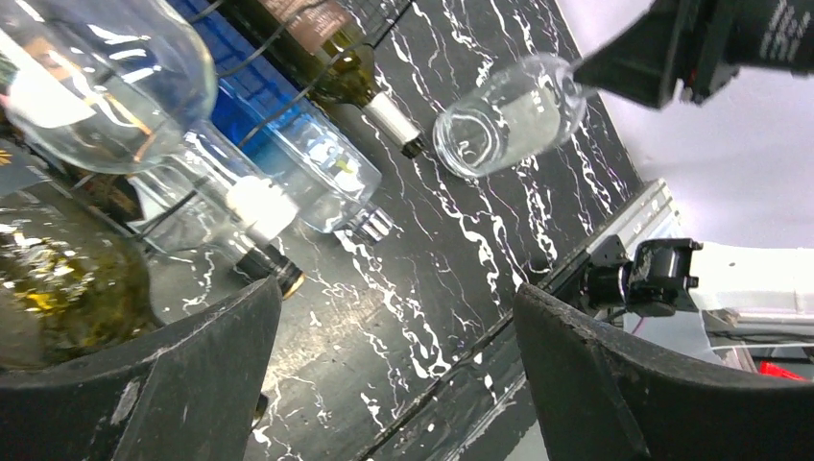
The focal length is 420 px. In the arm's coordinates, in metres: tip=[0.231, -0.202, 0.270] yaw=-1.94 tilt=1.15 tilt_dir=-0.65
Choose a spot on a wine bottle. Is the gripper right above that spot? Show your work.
Wine bottle: at (323, 36)
Where the gripper would land: (246, 302)
Error right in the image ≈ 0.032 m
Error up in the image ≈ 0.222 m
Image right, in the arm's axes = (cos(yaw), sin(yaw)) = (cos(-1.94), sin(-1.94)) = (-0.361, -0.933)
Image up, in the arm's axes = (-sin(yaw), cos(yaw)) = (0.933, -0.361)
Move = error right × image right + error up × image up = 0.032 × (-0.361, -0.933) + 0.222 × (0.933, -0.361) = (0.196, -0.110) m
Target = tip + move = (0.231, -0.202) + (0.196, -0.110) = (0.427, -0.312) m
Distance to move = √(0.196² + (-0.110)²) = 0.225 m
Lined up (within 0.02 m)? 0.225 ≥ 0.02, so no
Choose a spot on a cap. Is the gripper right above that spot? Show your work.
Cap: at (264, 263)
Where the gripper would land: (246, 302)
Error right in the image ≈ -0.001 m
Error up in the image ≈ 0.027 m
Image right, in the arm's axes = (cos(yaw), sin(yaw)) = (cos(-1.94), sin(-1.94)) = (-0.361, -0.933)
Image up, in the arm's axes = (-sin(yaw), cos(yaw)) = (0.933, -0.361)
Move = error right × image right + error up × image up = -0.001 × (-0.361, -0.933) + 0.027 × (0.933, -0.361) = (0.026, -0.009) m
Target = tip + move = (0.231, -0.202) + (0.026, -0.009) = (0.257, -0.211) m
Distance to move = √(0.026² + (-0.009)²) = 0.028 m
Lined up (within 0.02 m)? 0.028 ≥ 0.02, so no
